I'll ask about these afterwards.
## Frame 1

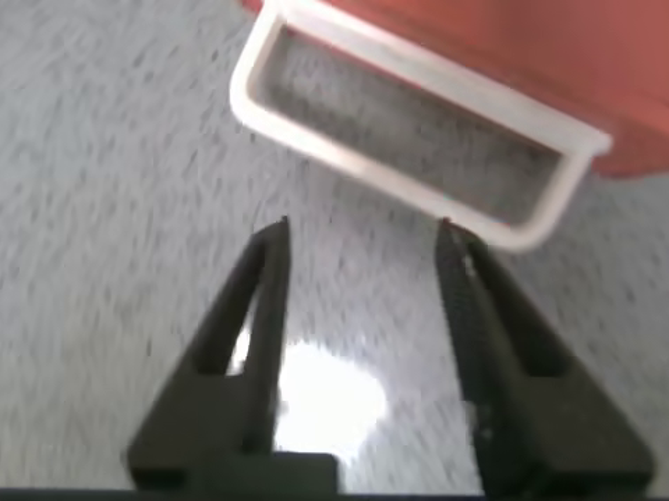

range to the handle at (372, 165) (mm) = 191
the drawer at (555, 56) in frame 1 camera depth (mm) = 149
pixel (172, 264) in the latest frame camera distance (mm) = 246
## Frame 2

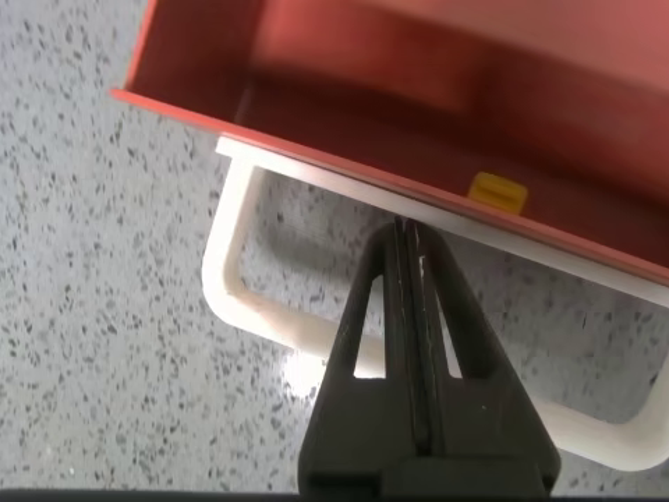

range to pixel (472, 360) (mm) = 82
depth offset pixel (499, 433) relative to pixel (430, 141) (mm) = -88
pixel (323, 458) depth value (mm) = 63
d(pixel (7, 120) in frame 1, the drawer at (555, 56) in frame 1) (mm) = 277
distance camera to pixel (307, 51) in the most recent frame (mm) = 161
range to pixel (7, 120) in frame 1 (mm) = 251
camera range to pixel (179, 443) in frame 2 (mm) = 195
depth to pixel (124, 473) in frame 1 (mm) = 256
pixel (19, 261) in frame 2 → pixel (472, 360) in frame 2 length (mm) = 201
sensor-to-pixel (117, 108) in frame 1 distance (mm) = 245
